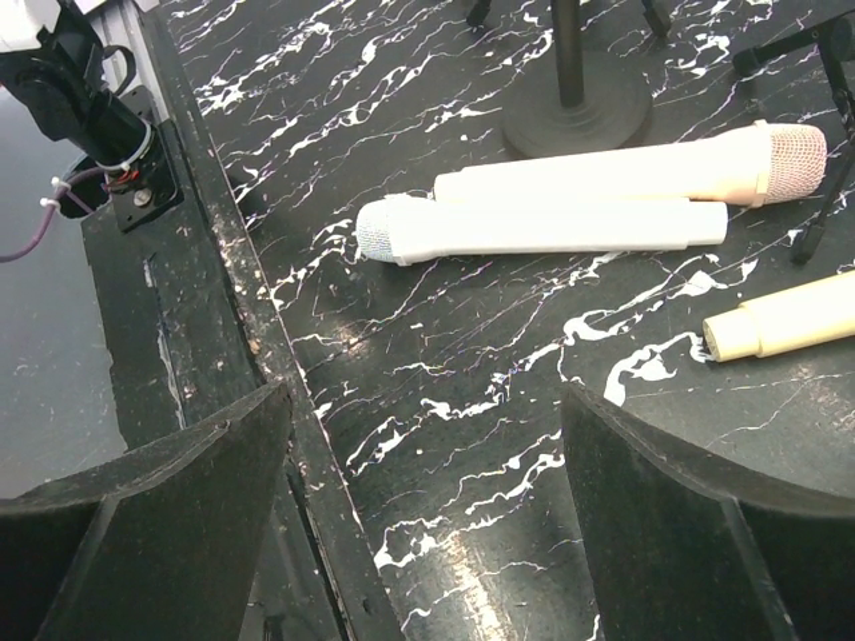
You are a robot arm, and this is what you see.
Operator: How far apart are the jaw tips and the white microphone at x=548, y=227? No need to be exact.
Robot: 215 mm.
